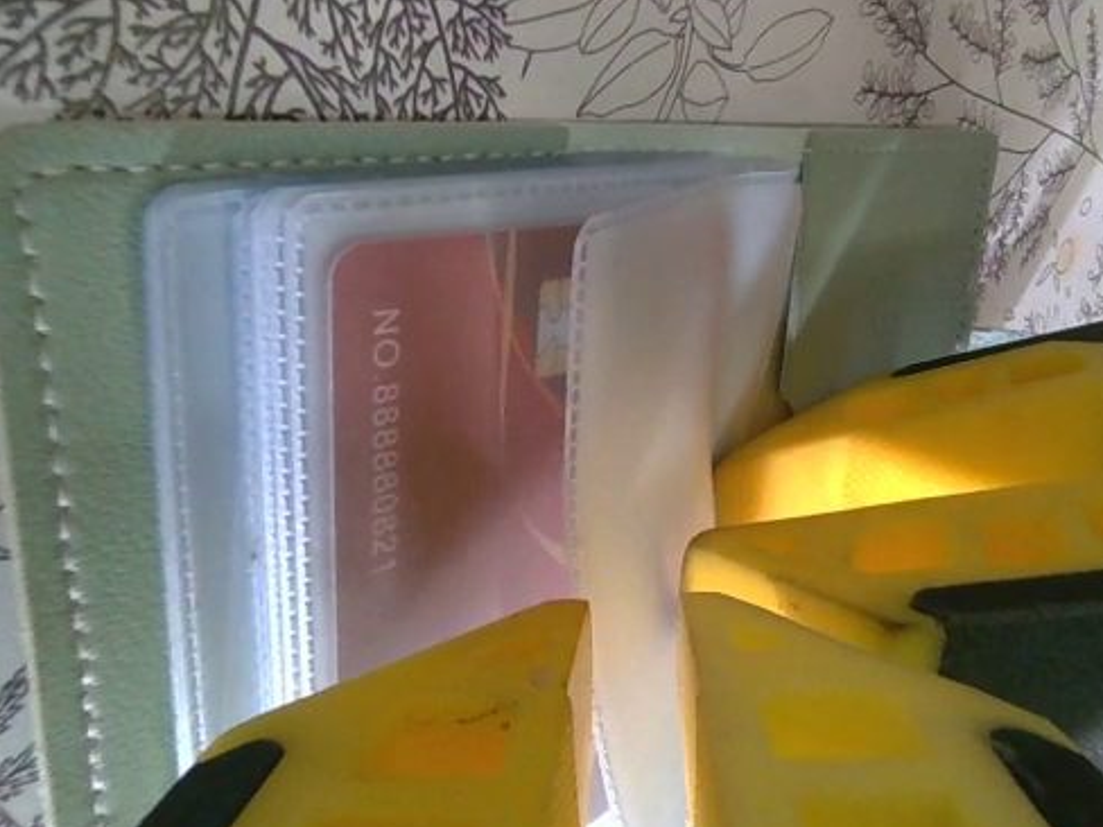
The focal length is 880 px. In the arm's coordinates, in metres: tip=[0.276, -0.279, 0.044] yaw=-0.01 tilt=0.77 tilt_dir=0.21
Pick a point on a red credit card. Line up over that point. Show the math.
Red credit card: at (457, 430)
Where the gripper would land: (544, 578)
Gap right in the image: about -0.011 m
Gap up in the image: about 0.023 m
Image right, in the arm's axes = (cos(yaw), sin(yaw)) = (cos(-0.01), sin(-0.01)) = (1.000, -0.010)
Image up, in the arm's axes = (-sin(yaw), cos(yaw)) = (0.010, 1.000)
Move = gap right * image right + gap up * image up = -0.011 * (1.000, -0.010) + 0.023 * (0.010, 1.000) = (-0.011, 0.023) m
New position = tip + move = (0.276, -0.279) + (-0.011, 0.023) = (0.265, -0.256) m
Distance to move = sqrt((-0.011)^2 + 0.023^2) = 0.025 m
Lined up before the move (within 0.02 m)? 0.025 >= 0.02, so no
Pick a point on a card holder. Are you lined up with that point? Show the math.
Card holder: at (73, 455)
Where the gripper would land: (544, 578)
Gap right in the image: about -0.042 m
Gap up in the image: about 0.027 m
Image right, in the arm's axes = (cos(yaw), sin(yaw)) = (cos(-0.01), sin(-0.01)) = (1.000, -0.010)
Image up, in the arm's axes = (-sin(yaw), cos(yaw)) = (0.010, 1.000)
Move = gap right * image right + gap up * image up = -0.042 * (1.000, -0.010) + 0.027 * (0.010, 1.000) = (-0.042, 0.027) m
New position = tip + move = (0.276, -0.279) + (-0.042, 0.027) = (0.234, -0.252) m
Distance to move = sqrt((-0.042)^2 + 0.027^2) = 0.050 m
Lined up (within 0.02 m)? 0.050 >= 0.02, so no
